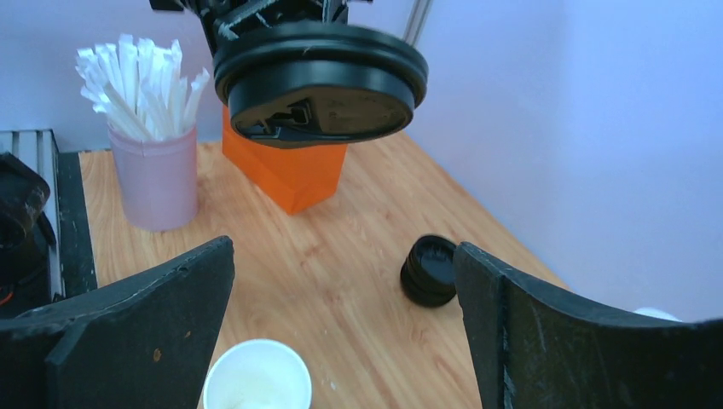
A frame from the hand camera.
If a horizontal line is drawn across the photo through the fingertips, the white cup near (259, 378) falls below it.
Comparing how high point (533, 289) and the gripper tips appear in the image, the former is lower.
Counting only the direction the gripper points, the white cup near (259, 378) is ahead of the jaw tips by 0.010m.
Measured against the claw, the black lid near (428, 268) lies right.
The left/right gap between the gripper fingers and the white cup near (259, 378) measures 0.087m to the left.
